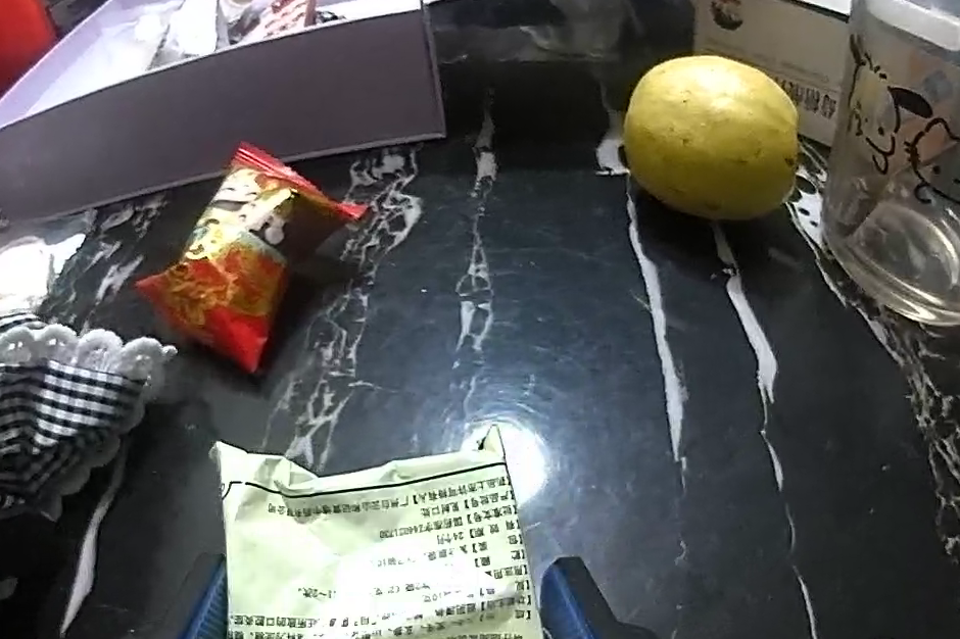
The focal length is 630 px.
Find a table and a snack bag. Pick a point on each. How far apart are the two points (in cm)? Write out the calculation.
Table: at (865, 522), depth ≈ 11.9 cm
Snack bag: at (242, 256), depth ≈ 17.2 cm
Gap in the image plane ≈ 17.3 cm
Depth gap = 17.2 - 11.9 = 5.3 cm
Distance = sqrt(gap in the image plane^2 + depth gap^2) = sqrt(17.3^2 + 5.3^2) = 18.1 cm
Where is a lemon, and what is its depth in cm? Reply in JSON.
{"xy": [712, 139], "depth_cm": 15.3}
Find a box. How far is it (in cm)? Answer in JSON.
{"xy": [222, 113], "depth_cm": 23.1}
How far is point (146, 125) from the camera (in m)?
0.23
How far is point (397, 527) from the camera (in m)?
0.12
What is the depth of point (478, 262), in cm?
19.3
